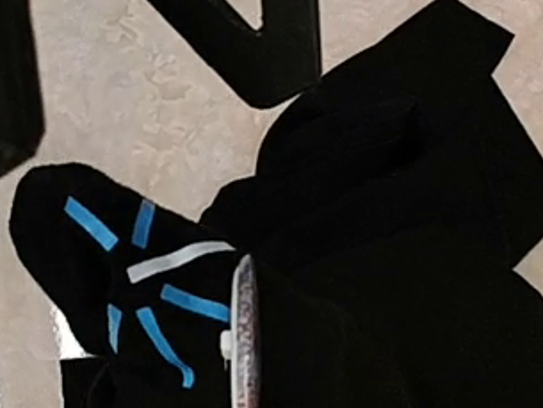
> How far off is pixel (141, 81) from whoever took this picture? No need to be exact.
~393 mm
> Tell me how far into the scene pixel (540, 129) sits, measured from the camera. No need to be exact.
~361 mm
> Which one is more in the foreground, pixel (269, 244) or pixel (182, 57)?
pixel (269, 244)
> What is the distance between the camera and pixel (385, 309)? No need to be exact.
~298 mm
